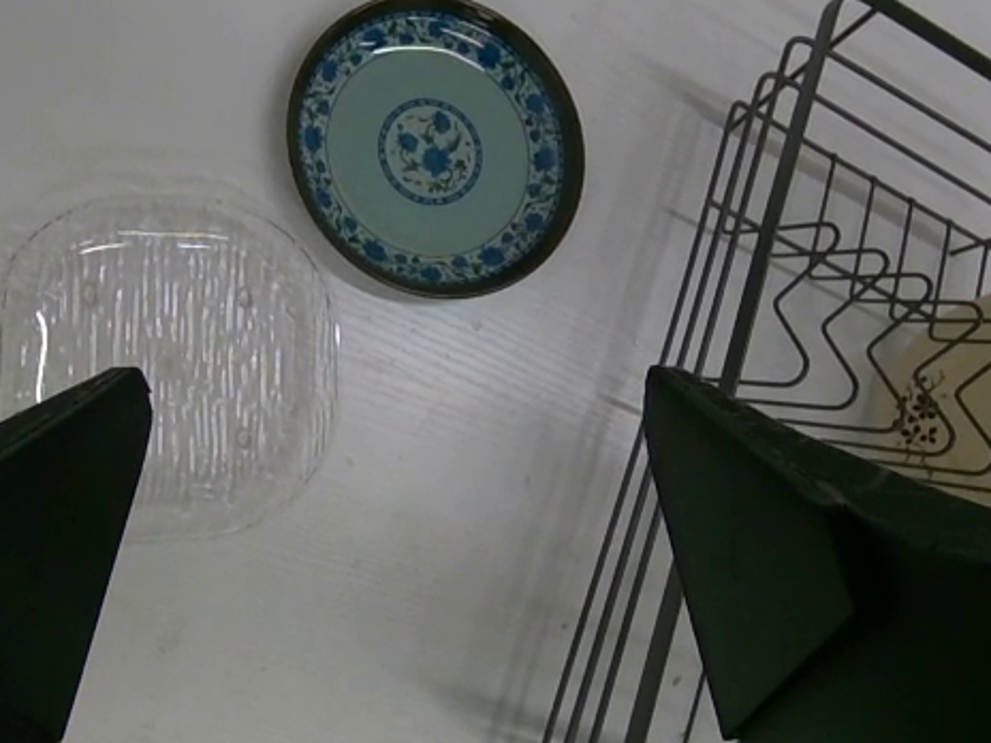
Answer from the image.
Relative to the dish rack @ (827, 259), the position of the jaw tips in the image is lower.
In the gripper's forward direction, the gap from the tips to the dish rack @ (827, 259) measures 23.8 cm.
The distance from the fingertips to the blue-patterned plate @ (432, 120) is 28.1 cm.
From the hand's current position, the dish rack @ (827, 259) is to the right.
